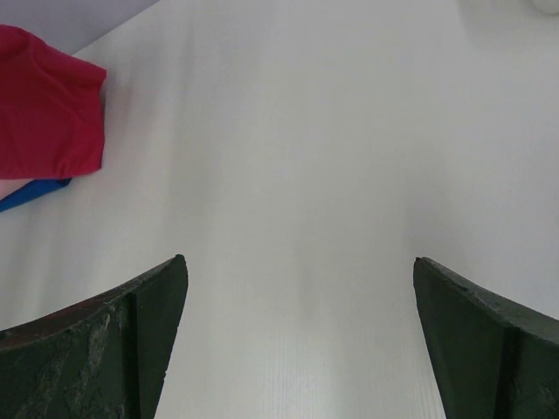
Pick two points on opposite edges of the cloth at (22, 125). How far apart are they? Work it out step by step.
Physical span ≈ 19.6 cm
Endpoints: (22, 30), (22, 178)
Span in pixels = 178 − 30 = 148 px
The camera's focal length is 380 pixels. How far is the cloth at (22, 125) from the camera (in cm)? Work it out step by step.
Depth = focal length × physical span ÷ span in pixels = 380 × 19.6 ÷ 148 = 50.3 cm
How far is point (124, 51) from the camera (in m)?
0.641
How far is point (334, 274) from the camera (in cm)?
33.7
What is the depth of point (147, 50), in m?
0.605
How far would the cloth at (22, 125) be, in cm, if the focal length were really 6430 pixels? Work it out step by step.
Depth = focal length × physical span ÷ span in pixels = 6430 × 19.6 ÷ 148 = 851.5 cm
